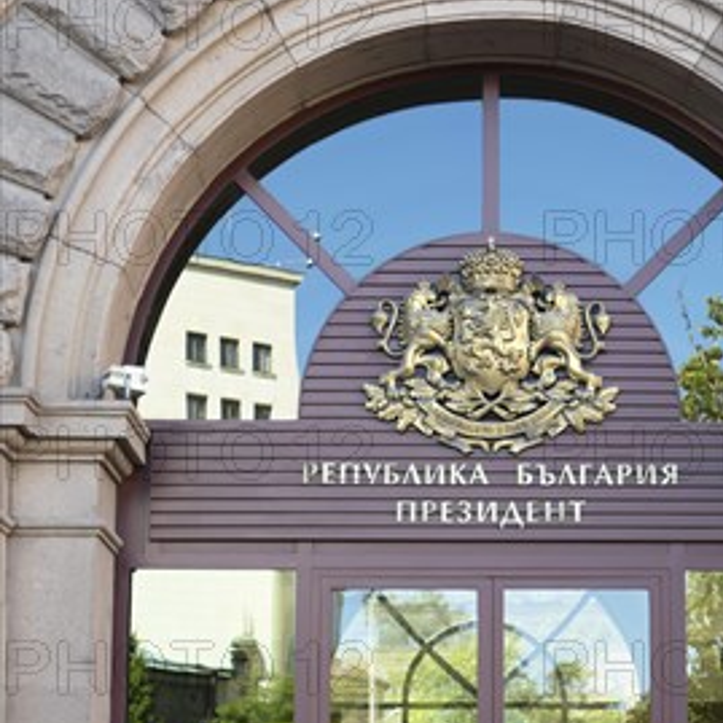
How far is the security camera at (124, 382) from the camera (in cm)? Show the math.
Edges: (101, 384), (148, 384)
Actual size: about 24.5 cm
Size in pixels = 148 - 101 = 47 px
Focal length: about 1970 px
Depth = focal length * actual size / size in pixels = 1970 * 24.5 / 47 = 1026.9 cm
